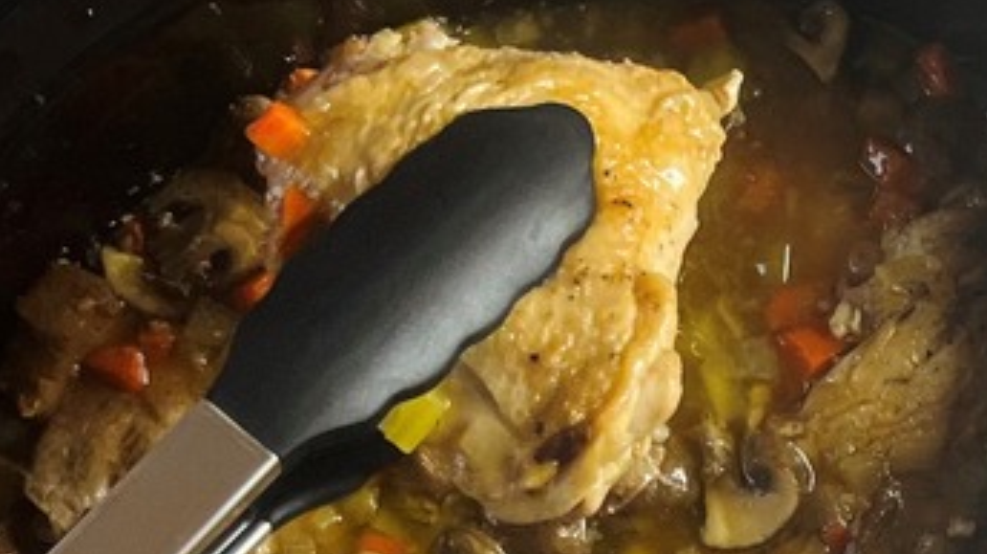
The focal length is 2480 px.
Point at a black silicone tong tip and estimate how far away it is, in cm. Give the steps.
Position in the image: (403, 291)
Endpoints: (253, 509), (572, 110)
Apparent size = sqrt((572 - 253)^2 + (509 - 110)^2) = 511 px
Actual size: about 9.6 cm
Depth = focal length * actual size / apparent size = 2480 * 9.6 / 511 = 46.6 cm
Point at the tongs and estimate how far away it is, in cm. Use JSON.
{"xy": [265, 434], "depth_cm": 43.8}
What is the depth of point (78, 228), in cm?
52.9
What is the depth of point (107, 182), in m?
0.527
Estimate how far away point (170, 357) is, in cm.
53.4
